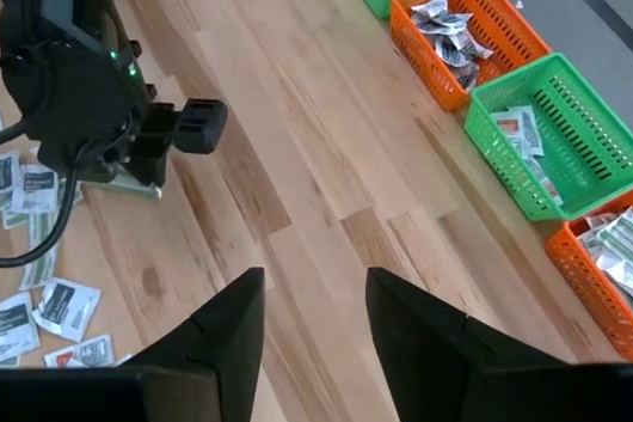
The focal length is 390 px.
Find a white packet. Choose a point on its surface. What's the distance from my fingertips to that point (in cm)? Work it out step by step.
Where the fingertips would meet: at (321, 280), depth ≈ 10.9 cm
White packet: at (63, 312), depth ≈ 37.0 cm
Forward = object depth - fingertip depth = 37.0 - 10.9 = 26.1 cm
Right of the fingertips ≈ -22.3 cm
Down from the fingertips ≈ 7.6 cm
Straight-line distance = √(forward² + right² + down²) = √(26.1² + (-22.3)² + 7.6²) = 35.2 cm
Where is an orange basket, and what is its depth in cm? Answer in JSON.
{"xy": [501, 30], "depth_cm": 43.4}
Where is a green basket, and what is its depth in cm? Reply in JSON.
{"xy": [596, 163], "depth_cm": 39.8}
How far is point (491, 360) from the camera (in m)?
0.058
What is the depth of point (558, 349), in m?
0.360
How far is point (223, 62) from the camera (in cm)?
46.5
